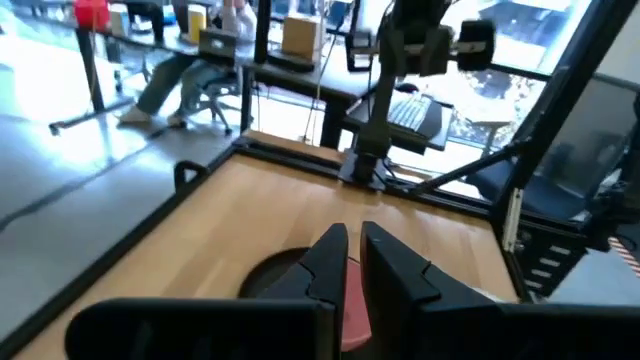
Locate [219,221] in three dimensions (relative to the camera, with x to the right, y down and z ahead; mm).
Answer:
(-213, 78, 668)

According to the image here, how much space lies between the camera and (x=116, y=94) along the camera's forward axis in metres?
3.427

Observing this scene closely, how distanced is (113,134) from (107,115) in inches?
16.87

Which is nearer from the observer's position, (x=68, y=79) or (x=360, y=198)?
(x=360, y=198)

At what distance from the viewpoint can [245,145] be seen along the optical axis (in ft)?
3.061

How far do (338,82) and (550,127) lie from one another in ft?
2.217

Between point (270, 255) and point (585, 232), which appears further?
point (585, 232)

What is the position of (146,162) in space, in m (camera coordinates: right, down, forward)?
(-1.359, -0.162, 2.481)

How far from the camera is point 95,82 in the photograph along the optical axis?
295.4 cm

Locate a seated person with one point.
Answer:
[190, 60]

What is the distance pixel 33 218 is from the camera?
179.8cm

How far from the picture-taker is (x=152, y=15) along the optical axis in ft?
7.942

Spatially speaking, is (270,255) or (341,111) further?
(341,111)

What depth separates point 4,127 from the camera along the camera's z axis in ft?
8.392

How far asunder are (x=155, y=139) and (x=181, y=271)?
2.630 m

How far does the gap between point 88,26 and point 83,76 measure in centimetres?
156.3

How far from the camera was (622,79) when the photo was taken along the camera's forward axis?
1447 millimetres

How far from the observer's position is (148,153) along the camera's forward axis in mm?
2586
